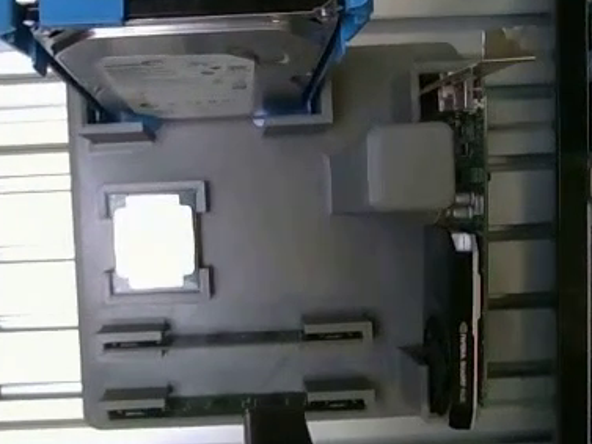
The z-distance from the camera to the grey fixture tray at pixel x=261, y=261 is 13.5in.
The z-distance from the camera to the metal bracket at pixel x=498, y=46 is 9.1in.
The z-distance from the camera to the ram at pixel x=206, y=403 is 13.3in.
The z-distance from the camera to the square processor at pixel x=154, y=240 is 12.7in.
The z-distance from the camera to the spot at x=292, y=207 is 13.5in.
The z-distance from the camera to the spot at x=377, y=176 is 8.2in.
